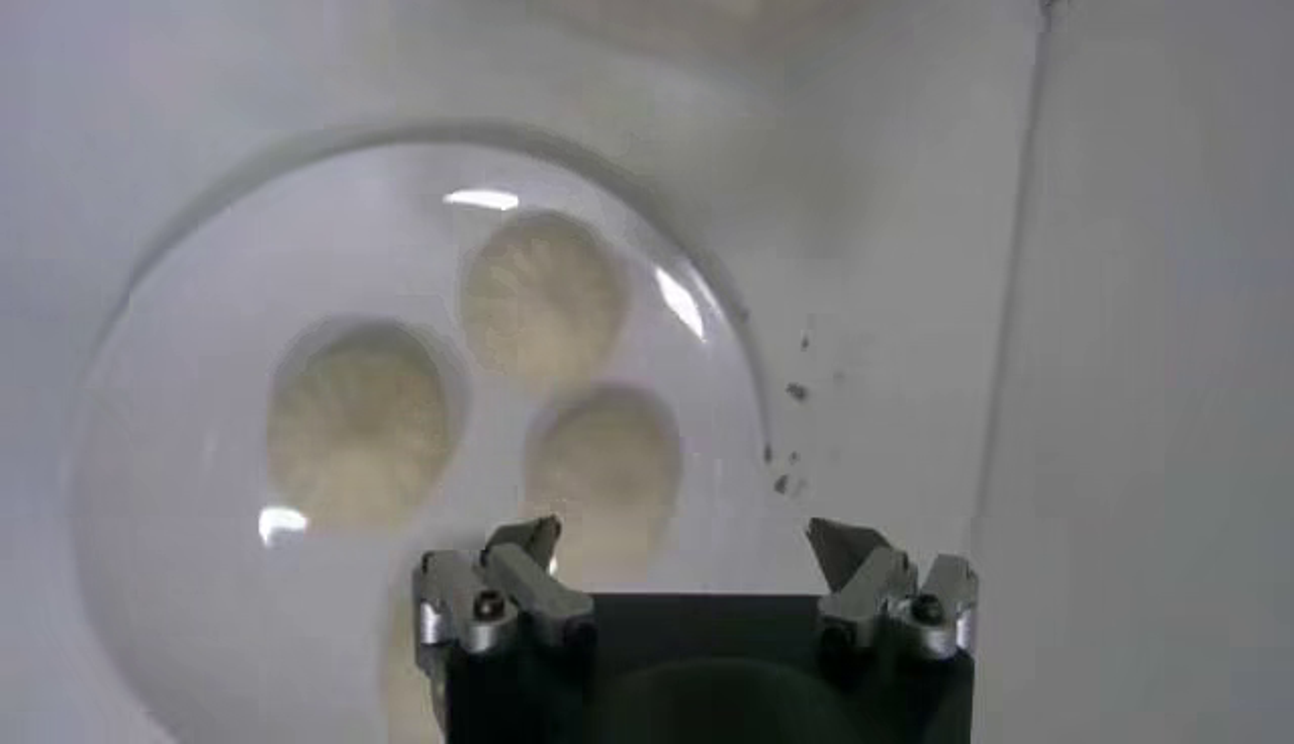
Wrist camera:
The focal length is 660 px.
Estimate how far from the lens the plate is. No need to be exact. 0.28 meters.
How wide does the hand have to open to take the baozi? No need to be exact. 0.08 meters.
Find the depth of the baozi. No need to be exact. 0.33 meters.
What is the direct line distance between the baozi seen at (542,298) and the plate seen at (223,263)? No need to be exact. 0.14 meters.
